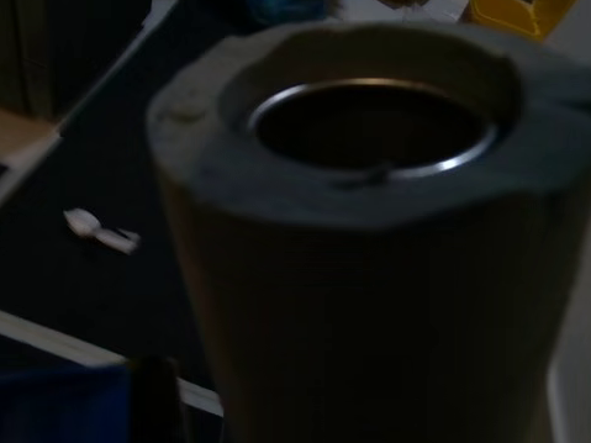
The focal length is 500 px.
- Tell me the distance between the spot at pixel (492, 348) and the spot at pixel (219, 227). I need it in centimetres.
- Approximately 4.4 cm.
- Report the depth value at the spot at pixel (248, 82). I need it in centimetres.
- The depth is 8.6 cm.
- For the log: distance between the spot at pixel (183, 89) and the spot at pixel (421, 241)? I need it in centimetres.
- That's roughly 4.5 cm.
- camera to the spot at pixel (492, 348) distance pls
I need it in centimetres.
- Approximately 7.6 cm.
- Estimate the distance that separates the spot at pixel (217, 126) and the spot at pixel (217, 202). I need it in centimetres.
- 1.6 cm or so.
